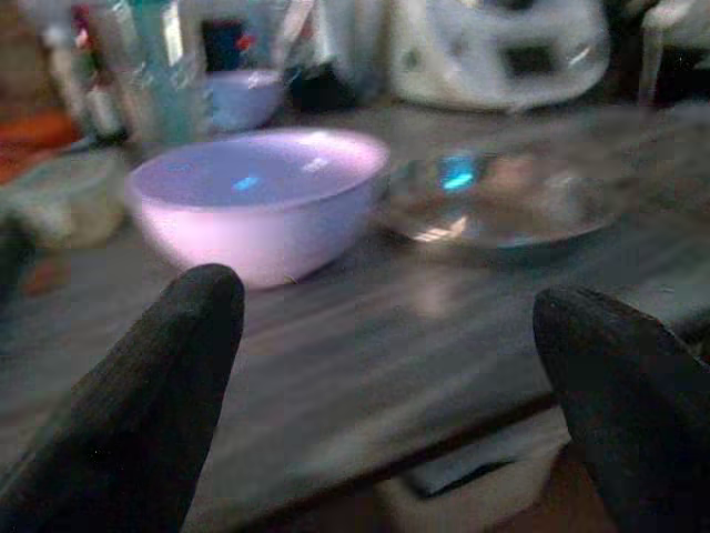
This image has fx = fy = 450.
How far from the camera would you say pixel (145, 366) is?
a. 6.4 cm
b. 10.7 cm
a
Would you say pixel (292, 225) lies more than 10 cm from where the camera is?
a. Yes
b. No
a
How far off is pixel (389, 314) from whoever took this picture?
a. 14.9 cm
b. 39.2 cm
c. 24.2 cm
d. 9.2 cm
c
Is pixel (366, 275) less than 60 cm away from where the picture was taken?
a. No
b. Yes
b
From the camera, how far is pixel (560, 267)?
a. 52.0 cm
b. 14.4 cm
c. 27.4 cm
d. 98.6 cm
c
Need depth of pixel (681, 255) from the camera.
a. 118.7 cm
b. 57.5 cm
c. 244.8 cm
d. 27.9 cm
d
